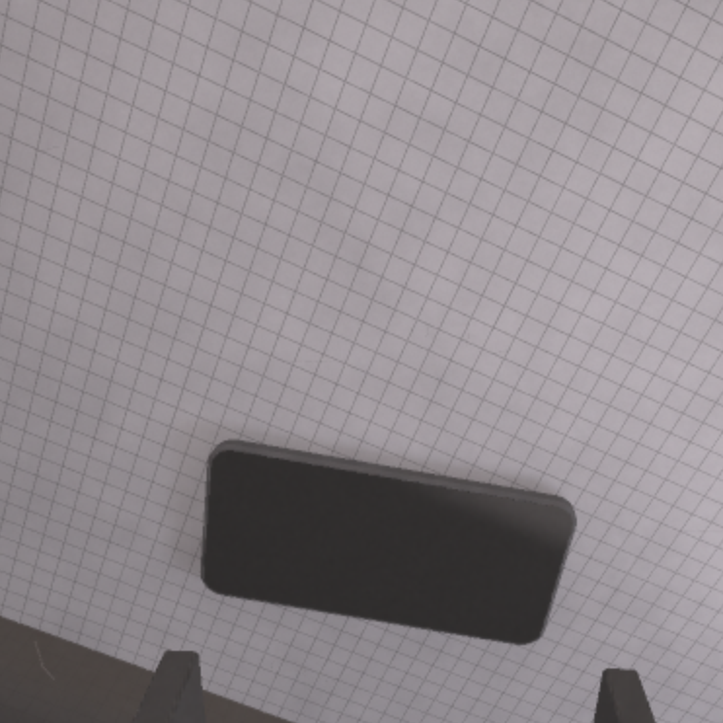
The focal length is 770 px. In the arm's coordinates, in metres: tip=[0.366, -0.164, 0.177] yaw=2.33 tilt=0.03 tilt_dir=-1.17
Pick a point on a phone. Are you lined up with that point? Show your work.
Phone: pixel (382, 542)
Where the gripper would land: (426, 389)
Gap right in the picture ≈ -0.015 m
Gap up in the picture ≈ -0.066 m
Picture right, in the arm's axes = (cos(yaw), sin(yaw)) = (cos(2.33), sin(2.33)) = (-0.688, 0.725)
Picture up, in the arm's axes = (-sin(yaw), cos(yaw)) = (-0.725, -0.688)
Move = gap right × picture right + gap up × picture up = -0.015 × (-0.688, 0.725) + (-0.066) × (-0.725, -0.688) = (0.058, 0.035) m
Goal = tip + move = (0.366, -0.164) + (0.058, 0.035) = (0.424, -0.129) m
Length of the move = √(0.058² + 0.035²) = 0.068 m
Lined up (within 0.02 m)? 0.068 ≥ 0.02, so no
